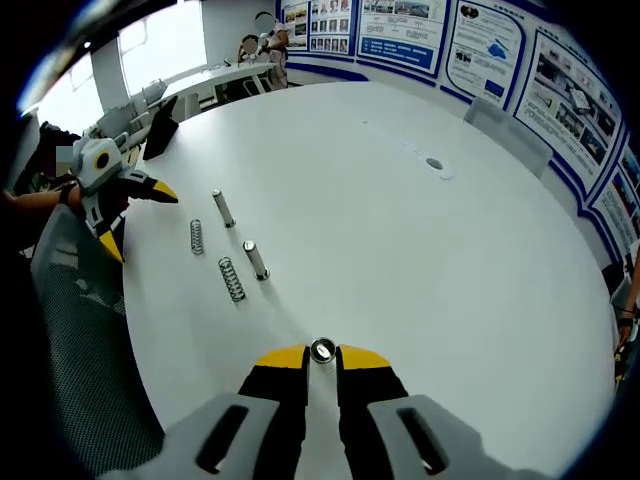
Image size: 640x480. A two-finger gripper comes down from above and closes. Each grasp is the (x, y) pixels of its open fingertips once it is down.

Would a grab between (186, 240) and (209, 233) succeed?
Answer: Yes

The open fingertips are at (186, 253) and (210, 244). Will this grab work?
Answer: No

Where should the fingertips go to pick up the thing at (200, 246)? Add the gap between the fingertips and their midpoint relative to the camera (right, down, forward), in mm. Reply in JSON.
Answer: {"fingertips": [[185, 240], [209, 232]], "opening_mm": 39, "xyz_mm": [-170, -14, 246]}

